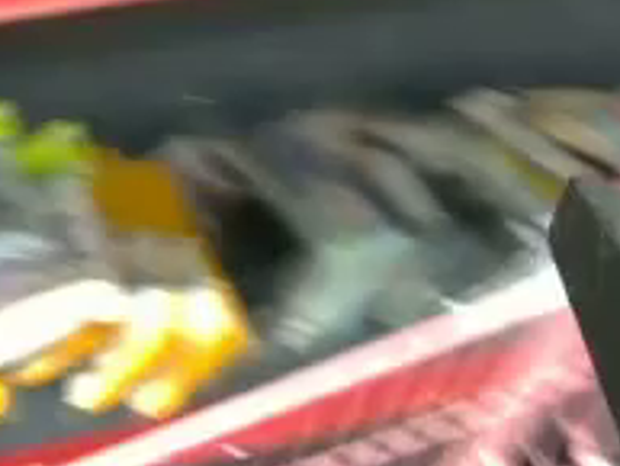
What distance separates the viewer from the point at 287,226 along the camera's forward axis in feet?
2.899

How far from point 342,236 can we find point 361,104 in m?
0.209

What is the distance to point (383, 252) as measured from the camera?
87.2cm

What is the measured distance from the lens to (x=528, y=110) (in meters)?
1.061

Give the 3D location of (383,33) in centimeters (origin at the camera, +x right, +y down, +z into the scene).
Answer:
(6.1, -17.8, 100.5)

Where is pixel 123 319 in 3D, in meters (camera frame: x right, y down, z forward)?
(-0.139, 0.066, 0.785)

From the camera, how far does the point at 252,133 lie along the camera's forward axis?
0.980 metres

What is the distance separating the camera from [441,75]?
3.483ft

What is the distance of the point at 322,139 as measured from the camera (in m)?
0.977

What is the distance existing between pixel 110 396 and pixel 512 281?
0.329 meters

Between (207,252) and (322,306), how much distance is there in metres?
0.103

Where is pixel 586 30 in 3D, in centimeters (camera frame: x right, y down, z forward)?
(25.0, -18.9, 109.4)

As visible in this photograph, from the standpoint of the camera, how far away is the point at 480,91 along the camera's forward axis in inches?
42.68

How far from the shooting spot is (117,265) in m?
0.828

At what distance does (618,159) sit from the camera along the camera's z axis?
1.012m
